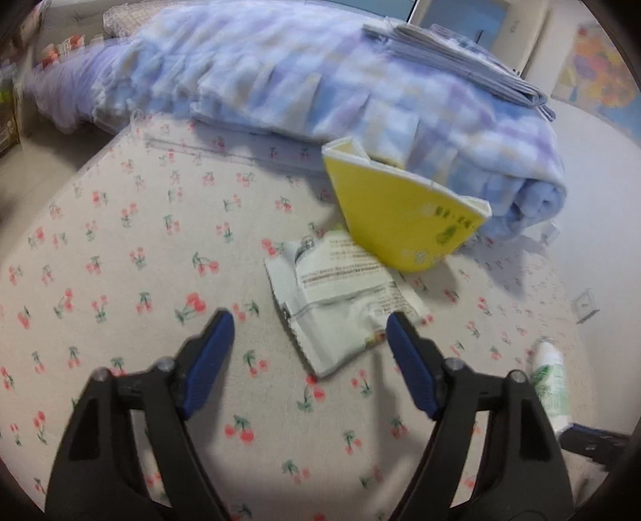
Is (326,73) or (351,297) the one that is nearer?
(351,297)

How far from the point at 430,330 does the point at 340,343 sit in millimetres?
78

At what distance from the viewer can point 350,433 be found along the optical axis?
0.10 metres

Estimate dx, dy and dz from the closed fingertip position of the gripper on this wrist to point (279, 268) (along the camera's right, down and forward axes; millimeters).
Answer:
(-18, -25, 15)

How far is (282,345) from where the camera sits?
0.12 metres

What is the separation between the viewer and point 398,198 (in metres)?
0.13

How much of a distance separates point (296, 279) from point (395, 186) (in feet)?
0.24

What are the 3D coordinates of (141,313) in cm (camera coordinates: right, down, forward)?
(-9.0, 3.2, 10.6)

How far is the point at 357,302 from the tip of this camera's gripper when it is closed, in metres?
0.03

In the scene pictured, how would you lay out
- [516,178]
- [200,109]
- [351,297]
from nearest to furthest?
[351,297], [516,178], [200,109]

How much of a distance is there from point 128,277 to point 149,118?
0.699 ft

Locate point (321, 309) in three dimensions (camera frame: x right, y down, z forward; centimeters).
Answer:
(0.5, 2.9, 12.5)

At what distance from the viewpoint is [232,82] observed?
17.6 centimetres

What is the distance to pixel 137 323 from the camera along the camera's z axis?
102 mm

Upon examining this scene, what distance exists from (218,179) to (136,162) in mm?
87

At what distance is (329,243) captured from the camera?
0.15 metres

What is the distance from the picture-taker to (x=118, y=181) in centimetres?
15.4

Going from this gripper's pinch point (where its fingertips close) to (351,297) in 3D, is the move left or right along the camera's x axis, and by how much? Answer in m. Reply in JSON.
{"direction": "right", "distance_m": 0.023}

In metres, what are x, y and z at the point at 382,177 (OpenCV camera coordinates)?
(0.039, -0.041, 0.125)

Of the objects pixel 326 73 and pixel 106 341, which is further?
pixel 326 73

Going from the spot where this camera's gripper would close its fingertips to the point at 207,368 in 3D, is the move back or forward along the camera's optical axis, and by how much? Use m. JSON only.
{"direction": "back", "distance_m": 0.052}

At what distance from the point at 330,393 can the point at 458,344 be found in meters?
0.11

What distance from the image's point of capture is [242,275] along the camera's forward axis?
0.14 metres

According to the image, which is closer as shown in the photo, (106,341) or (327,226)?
(106,341)

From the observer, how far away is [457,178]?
0.20 m

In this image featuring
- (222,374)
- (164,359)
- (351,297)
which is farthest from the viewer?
(351,297)

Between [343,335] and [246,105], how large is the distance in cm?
20.4
